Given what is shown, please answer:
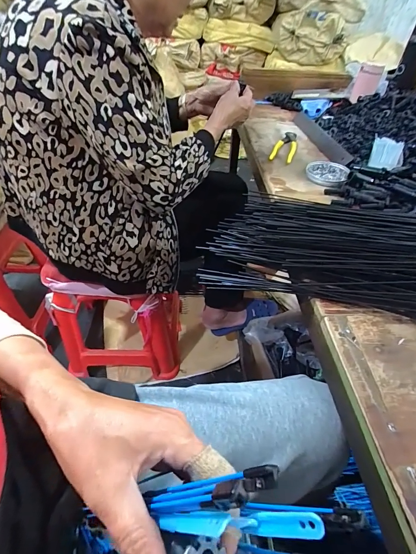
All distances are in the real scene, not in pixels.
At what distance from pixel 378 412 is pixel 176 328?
92.3 cm

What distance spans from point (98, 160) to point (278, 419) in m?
0.525

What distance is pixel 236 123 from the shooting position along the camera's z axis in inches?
26.80

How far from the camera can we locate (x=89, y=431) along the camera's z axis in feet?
0.626

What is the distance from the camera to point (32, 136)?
21.38 inches

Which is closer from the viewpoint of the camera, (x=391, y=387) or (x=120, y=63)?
(x=391, y=387)

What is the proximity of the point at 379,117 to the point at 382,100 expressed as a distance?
140 millimetres

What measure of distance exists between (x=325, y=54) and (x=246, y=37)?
477mm

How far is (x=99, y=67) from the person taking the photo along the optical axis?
1.509ft

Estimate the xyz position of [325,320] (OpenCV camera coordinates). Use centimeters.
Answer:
(14.5, 5.4, 37.3)

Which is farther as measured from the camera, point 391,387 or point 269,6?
point 269,6

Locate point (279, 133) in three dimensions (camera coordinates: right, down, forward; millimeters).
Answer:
(188, -379, 797)

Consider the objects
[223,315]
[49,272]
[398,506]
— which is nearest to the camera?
[398,506]

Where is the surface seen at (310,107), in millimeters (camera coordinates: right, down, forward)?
(303, -501, 891)

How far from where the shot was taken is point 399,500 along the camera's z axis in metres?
0.244

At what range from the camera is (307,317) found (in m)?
0.440

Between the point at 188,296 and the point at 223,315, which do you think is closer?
the point at 223,315

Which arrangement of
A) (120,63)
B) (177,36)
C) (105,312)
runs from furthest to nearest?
(177,36) > (105,312) > (120,63)

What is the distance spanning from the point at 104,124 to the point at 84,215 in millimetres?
202

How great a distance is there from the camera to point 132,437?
7.44 inches

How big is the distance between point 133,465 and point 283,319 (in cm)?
86.1

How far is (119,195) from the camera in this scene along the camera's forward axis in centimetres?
62.6

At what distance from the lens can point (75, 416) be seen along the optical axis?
7.84 inches
